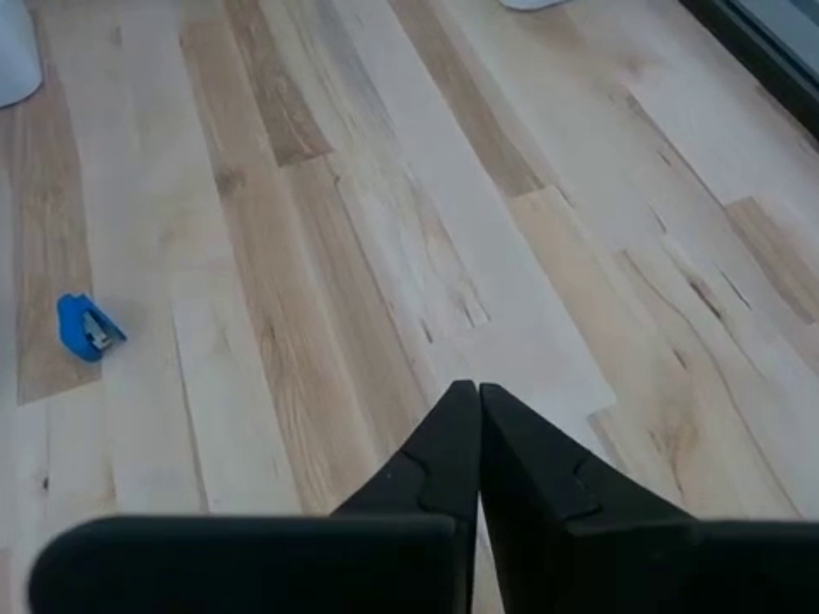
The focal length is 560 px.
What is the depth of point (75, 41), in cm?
45.5
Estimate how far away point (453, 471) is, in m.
0.07
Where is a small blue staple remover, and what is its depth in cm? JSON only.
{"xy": [92, 333], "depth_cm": 31.2}
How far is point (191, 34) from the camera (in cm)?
45.6
